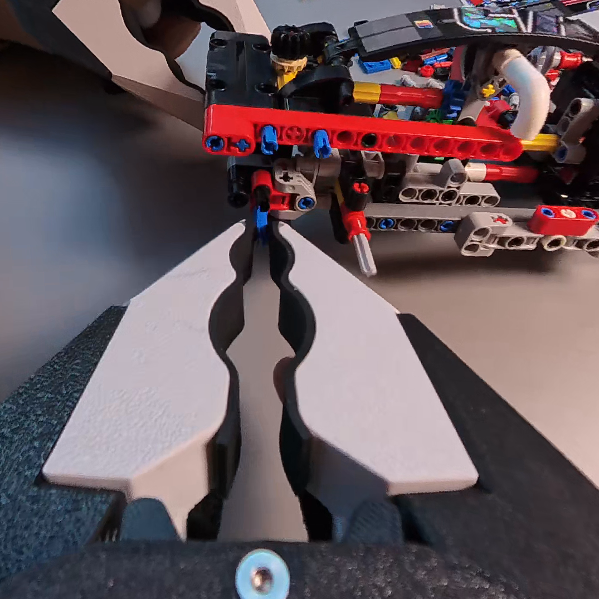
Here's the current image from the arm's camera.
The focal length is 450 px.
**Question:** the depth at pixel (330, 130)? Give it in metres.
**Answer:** 0.13 metres

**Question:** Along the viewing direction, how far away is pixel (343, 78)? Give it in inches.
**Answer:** 5 inches

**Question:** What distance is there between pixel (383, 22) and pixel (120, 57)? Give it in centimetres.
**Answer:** 11 centimetres

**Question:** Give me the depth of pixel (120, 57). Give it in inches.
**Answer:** 7 inches

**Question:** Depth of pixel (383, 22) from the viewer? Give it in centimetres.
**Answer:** 15 centimetres

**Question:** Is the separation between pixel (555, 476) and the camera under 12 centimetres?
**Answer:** Yep

